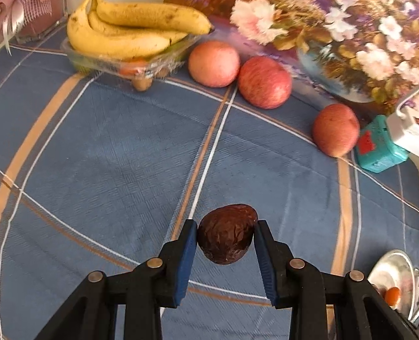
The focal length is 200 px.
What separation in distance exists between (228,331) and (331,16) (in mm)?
416

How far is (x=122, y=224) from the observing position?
0.181 metres

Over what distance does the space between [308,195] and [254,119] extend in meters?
0.124

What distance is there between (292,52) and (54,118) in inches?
13.90

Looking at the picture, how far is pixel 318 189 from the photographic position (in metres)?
0.240

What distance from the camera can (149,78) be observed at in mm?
215

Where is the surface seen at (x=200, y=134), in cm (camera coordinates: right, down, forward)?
(-1.1, -4.2, 23.6)

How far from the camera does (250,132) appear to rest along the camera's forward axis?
0.830 feet

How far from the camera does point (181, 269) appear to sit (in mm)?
73

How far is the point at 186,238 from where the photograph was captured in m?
0.092

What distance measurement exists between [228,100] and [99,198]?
0.206 metres

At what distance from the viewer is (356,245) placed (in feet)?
0.719

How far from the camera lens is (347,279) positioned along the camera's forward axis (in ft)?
0.183

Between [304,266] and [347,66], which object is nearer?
[304,266]

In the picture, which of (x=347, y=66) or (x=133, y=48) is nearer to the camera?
(x=133, y=48)

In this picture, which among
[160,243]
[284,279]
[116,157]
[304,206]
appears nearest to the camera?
[284,279]

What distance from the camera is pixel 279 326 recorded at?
0.547 ft

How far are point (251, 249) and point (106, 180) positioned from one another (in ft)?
0.552

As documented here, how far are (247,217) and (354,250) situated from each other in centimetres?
22.2

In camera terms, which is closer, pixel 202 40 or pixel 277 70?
pixel 277 70

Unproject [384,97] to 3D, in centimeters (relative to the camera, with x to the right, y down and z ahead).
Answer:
(30.8, -13.2, 24.1)

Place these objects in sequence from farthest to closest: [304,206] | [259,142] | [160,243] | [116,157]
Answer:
[259,142] > [304,206] > [116,157] > [160,243]

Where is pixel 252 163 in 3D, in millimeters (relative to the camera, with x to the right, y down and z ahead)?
(50, -8, 235)
